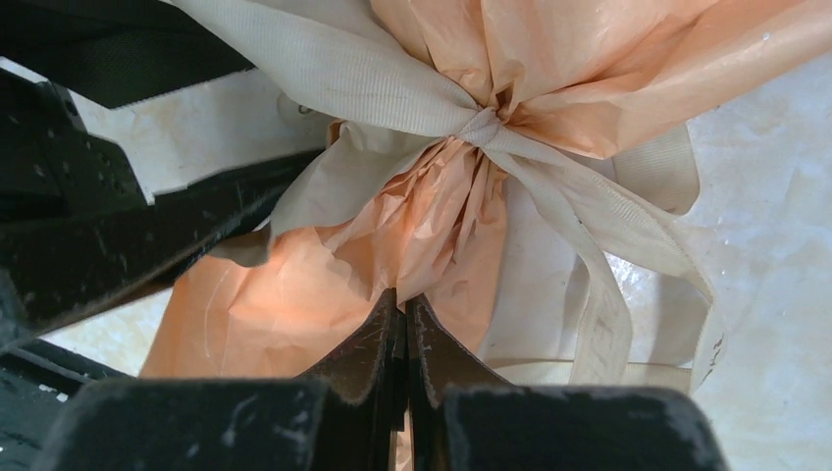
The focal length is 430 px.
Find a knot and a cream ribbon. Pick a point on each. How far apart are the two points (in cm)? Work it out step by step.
Knot: at (481, 128), depth ≈ 11.7 cm
Cream ribbon: at (316, 43), depth ≈ 11.0 cm
Difference across the image ≈ 4.9 cm
Depth difference = 11.7 − 11.0 = 0.7 cm
Distance = √(difference across the image² + depth difference²) = √(4.9² + 0.7²) = 4.9 cm
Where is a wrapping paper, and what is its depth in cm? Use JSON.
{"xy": [610, 69], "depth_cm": 11.0}
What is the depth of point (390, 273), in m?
0.141
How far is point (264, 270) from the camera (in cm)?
15.5
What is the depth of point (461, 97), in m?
0.116
